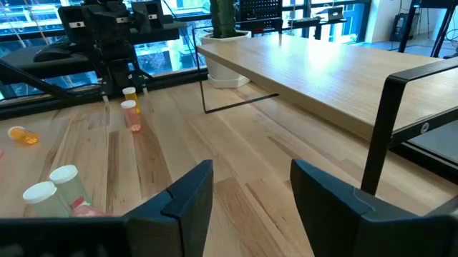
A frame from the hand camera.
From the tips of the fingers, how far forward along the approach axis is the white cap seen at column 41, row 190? It's 107 mm.
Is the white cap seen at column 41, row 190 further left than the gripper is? yes
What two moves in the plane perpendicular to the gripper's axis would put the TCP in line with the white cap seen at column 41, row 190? It's 213 mm left and 90 mm down.
